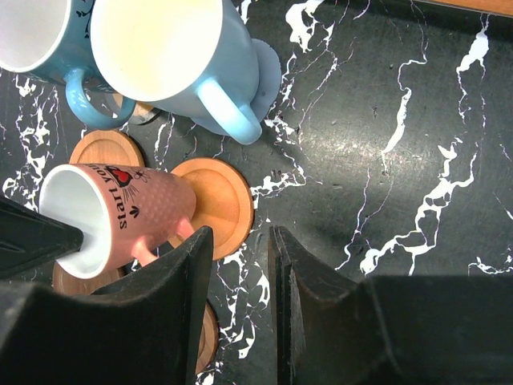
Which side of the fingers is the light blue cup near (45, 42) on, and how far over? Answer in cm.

left 15.3

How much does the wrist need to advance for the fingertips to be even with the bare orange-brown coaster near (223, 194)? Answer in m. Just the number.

0.088

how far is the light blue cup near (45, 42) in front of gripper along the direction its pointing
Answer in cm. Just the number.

16.6

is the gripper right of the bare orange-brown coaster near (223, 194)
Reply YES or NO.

YES.

